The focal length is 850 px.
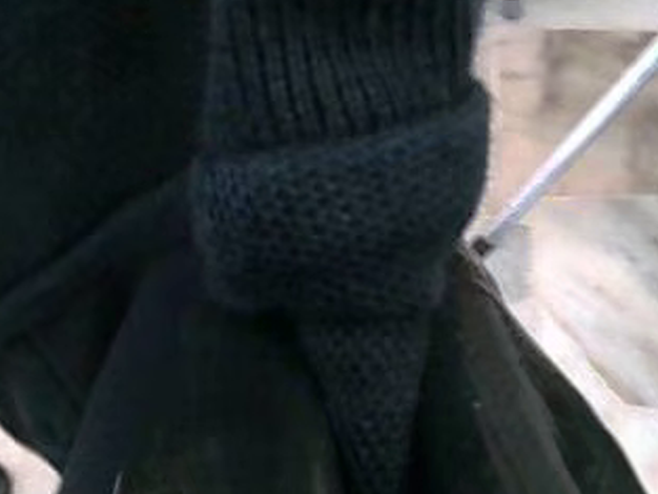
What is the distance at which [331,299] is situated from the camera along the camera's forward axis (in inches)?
2.45

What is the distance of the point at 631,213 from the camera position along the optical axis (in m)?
1.19

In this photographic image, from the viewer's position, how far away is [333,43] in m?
0.06

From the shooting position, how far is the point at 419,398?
62 millimetres

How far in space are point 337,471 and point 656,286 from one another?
3.776 feet

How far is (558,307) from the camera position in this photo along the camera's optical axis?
42.84 inches

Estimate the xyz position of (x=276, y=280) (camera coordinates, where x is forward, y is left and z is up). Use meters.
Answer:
(0.062, 0.004, -0.003)

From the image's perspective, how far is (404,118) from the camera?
2.46 inches

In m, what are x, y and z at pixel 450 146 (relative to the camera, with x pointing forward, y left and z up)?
(0.063, -0.009, 0.007)

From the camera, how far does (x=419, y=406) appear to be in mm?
62

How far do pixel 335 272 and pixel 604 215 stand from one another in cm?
117.2

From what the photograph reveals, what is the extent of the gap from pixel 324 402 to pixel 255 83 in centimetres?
2.3

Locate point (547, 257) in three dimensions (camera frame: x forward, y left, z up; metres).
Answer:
(1.124, -0.277, -0.016)

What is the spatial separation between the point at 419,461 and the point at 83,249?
0.06 meters

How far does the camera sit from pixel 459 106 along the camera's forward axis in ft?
0.21

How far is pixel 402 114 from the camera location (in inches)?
2.46
